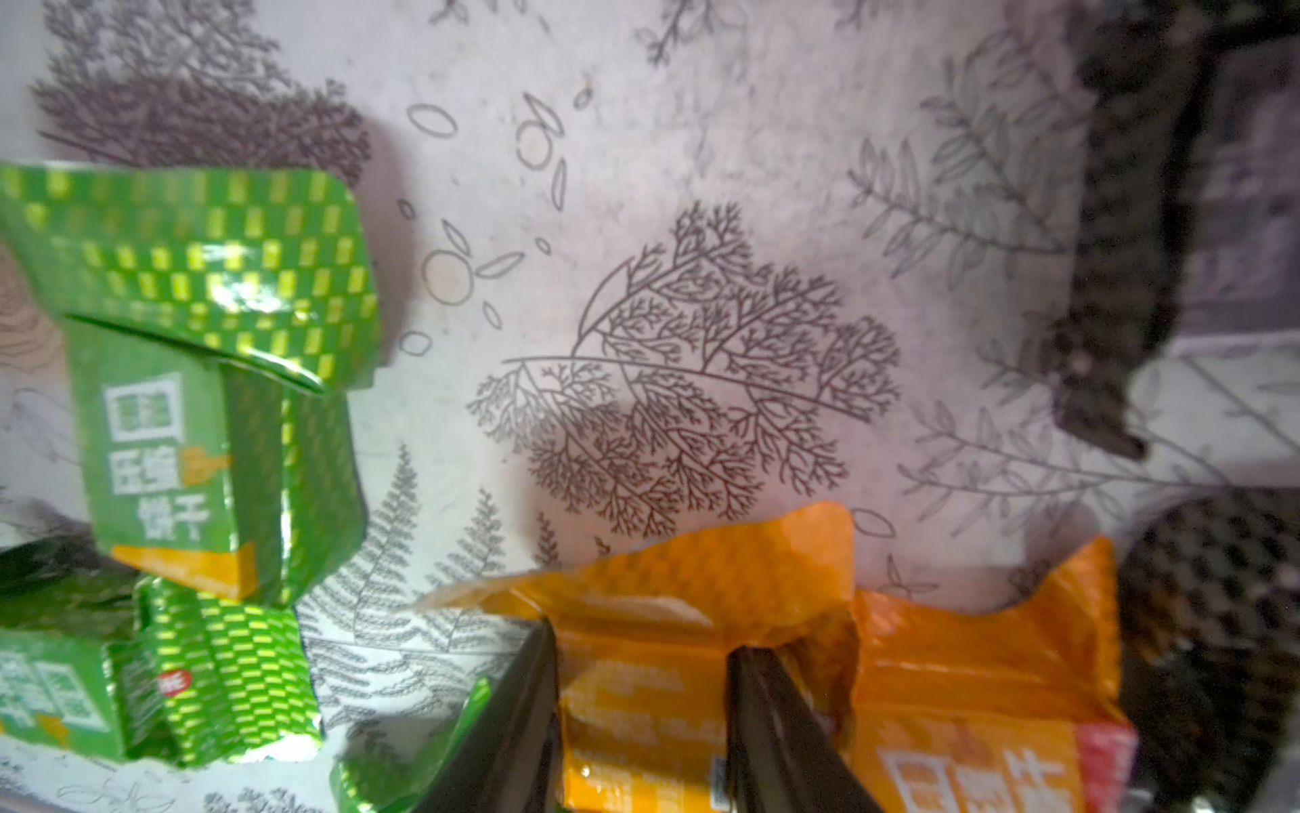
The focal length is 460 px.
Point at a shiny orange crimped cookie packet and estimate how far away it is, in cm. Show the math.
Location: (986, 723)
Endpoints: (853, 706), (1119, 674)
Apparent size = sqrt((1119 - 853)^2 + (706 - 674)^2) = 268 px
True size: about 4.2 cm
Distance = focal length * true size / apparent size = 460 * 4.2 / 268 = 7.2 cm
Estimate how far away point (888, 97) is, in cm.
6.5
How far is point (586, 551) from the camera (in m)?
0.10
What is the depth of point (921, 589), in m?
0.09
